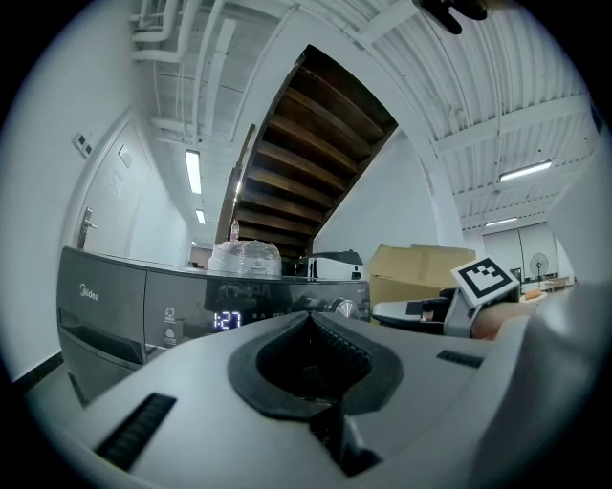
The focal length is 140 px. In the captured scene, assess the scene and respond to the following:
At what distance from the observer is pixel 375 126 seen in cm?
122.4

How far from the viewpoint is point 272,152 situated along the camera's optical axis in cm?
123.6

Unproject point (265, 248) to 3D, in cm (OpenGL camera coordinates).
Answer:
(-32.9, -4.5, -108.9)

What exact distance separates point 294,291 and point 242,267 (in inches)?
35.59

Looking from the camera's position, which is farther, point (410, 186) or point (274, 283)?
point (410, 186)

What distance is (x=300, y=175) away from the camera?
61.28 inches

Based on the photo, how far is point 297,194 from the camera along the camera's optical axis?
1.645 metres

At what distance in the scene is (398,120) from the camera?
1.056 metres

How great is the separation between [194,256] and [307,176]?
488.8 cm

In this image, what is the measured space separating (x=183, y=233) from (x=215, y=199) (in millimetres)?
1506

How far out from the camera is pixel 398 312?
160 millimetres

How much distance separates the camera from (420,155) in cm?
142.4

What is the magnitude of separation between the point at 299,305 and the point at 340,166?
1.742 metres

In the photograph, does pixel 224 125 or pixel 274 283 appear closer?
pixel 274 283

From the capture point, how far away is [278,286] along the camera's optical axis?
0.188 metres

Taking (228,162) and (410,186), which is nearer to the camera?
(410,186)

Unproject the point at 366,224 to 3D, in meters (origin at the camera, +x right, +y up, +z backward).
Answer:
(0.688, 0.212, -1.612)
